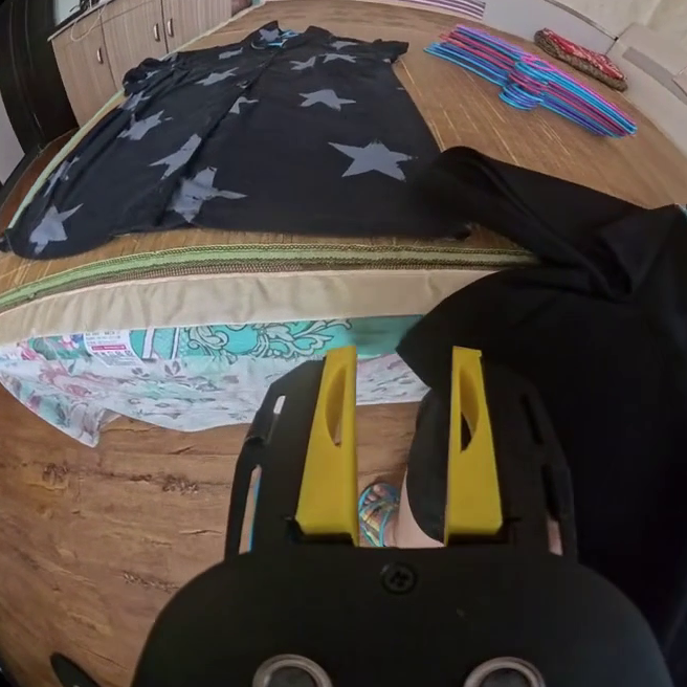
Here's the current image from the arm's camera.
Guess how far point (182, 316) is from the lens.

8.3 inches

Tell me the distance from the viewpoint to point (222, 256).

8.7 inches

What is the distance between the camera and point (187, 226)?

9.0 inches

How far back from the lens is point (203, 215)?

9.0 inches

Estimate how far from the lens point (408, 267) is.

8.7 inches

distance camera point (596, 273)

7.0 inches

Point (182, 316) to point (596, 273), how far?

12.9 inches

